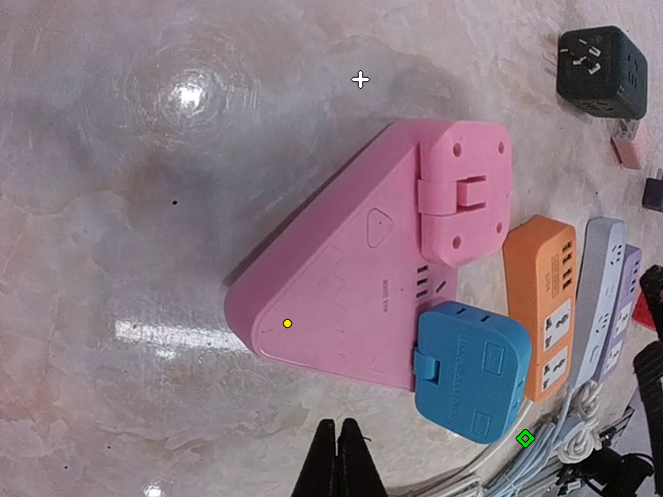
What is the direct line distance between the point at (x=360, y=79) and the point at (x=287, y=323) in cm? About 12.0 centimetres
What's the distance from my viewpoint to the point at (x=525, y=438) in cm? About 34.4 centimetres
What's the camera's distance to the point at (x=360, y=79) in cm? About 17.2 centimetres
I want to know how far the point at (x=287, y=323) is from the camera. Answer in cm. About 13.6 centimetres
